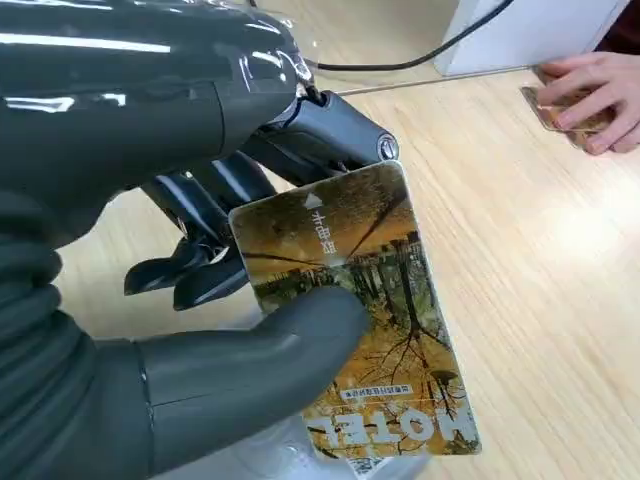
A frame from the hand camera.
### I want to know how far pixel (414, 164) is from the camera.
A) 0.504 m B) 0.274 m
B

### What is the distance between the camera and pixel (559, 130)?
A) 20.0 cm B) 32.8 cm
B

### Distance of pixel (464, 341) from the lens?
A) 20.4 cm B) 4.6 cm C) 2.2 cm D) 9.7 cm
A

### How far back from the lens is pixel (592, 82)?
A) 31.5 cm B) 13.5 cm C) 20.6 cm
A

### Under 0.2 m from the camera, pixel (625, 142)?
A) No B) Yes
A

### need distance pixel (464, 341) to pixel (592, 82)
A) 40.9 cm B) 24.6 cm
B

